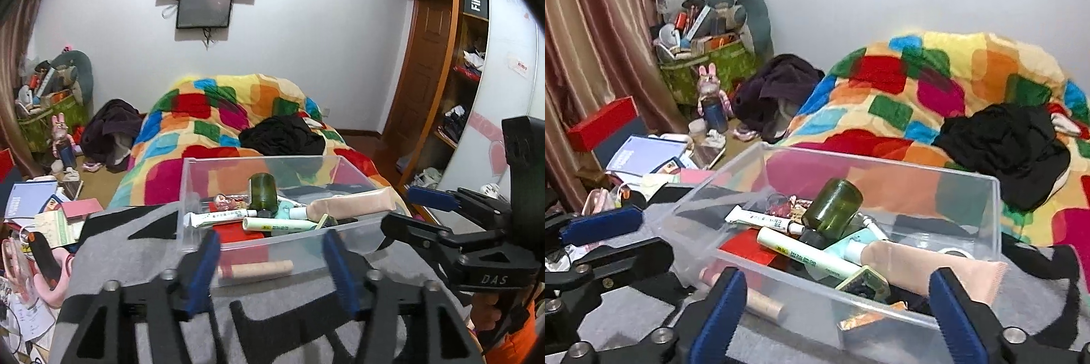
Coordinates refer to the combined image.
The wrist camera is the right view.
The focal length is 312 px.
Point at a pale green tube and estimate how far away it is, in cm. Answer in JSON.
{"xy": [811, 257], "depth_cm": 24.8}
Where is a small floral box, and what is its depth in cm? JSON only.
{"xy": [864, 280], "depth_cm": 21.5}
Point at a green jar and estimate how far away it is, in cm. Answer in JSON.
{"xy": [835, 207], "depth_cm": 28.2}
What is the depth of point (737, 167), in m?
0.310
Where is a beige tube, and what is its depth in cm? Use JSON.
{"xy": [921, 266], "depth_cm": 19.4}
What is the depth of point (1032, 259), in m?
0.241
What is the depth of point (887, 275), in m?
0.219
